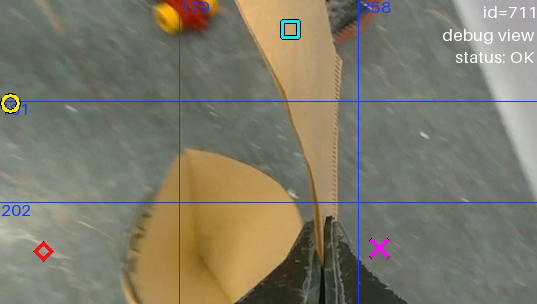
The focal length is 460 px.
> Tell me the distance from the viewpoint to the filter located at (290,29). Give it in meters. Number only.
0.113
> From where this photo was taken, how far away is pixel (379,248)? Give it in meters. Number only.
0.496
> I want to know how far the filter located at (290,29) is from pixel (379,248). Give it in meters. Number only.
0.424
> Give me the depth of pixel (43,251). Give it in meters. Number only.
0.407
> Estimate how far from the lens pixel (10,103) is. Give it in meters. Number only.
0.444
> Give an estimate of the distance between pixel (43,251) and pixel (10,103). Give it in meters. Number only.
0.138
